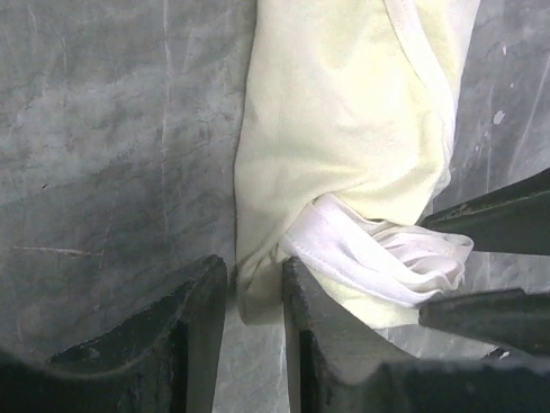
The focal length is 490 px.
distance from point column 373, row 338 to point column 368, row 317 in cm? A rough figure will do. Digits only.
8
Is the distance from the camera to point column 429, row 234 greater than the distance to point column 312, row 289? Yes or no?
yes
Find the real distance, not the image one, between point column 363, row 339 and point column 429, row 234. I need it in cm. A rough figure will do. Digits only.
9
